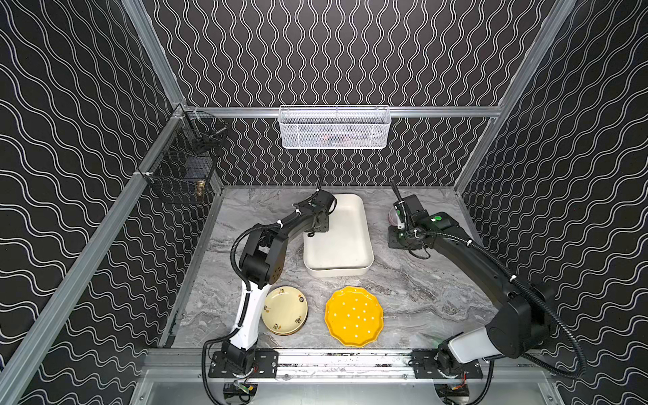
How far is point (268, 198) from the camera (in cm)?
118.6
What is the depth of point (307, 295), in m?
0.90
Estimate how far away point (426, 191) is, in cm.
121.5
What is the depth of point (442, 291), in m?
0.91
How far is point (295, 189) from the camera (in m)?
1.22
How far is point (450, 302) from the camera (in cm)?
88.1
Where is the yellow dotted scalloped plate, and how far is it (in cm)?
(356, 307), 85.9 cm
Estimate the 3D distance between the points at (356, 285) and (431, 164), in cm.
66.5
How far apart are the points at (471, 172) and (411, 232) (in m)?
0.73
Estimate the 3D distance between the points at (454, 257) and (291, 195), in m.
0.82
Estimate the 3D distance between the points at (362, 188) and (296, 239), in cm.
44.5
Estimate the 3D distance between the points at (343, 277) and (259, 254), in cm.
42.1
